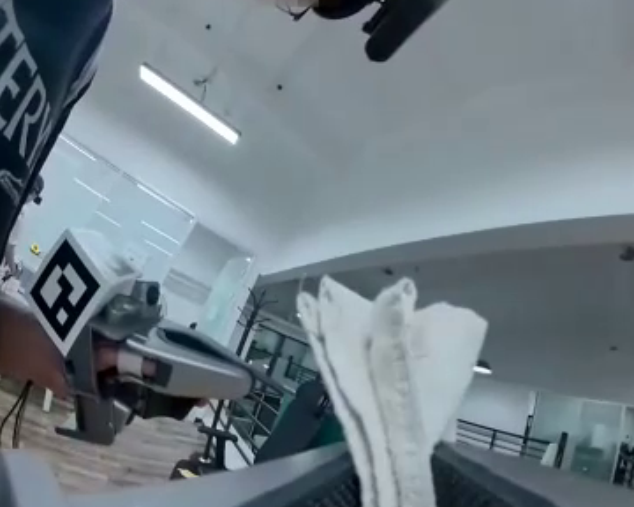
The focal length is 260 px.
(1) What's nearer the camera in this picture, the surface at (231, 229) or the surface at (564, 227)?
1) the surface at (564, 227)
2) the surface at (231, 229)
Solution: 1
(2) How far apart, point to point, are the surface at (564, 227) and the surface at (587, 173)?
1) 32.8 cm
2) 17.9 cm
Solution: 1
(3) Please give distance of the surface at (604, 145) from the surface at (231, 229).
1) 187.3 cm
2) 364.4 cm
Solution: 2
(4) Which is the far one, the surface at (312, 80) or the surface at (587, 173)?
1) the surface at (312, 80)
2) the surface at (587, 173)
Solution: 1
